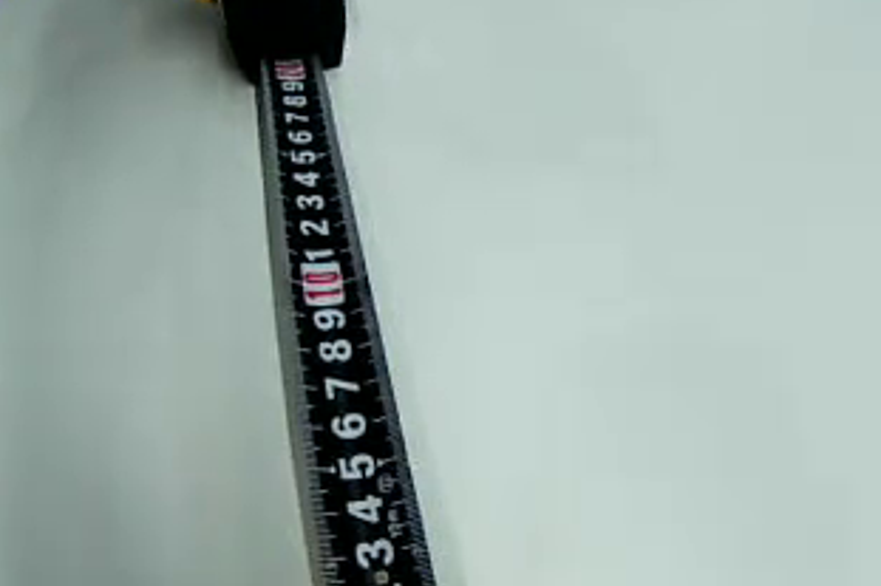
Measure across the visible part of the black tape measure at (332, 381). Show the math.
True span ≈ 2.3 cm
Endpoints: (289, 391), (383, 370)
Span in pixels = √((383 - 289)² + (391 - 370)²) = 96 px
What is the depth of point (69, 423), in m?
0.150
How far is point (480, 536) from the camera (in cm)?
13.7
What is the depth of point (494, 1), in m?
0.231
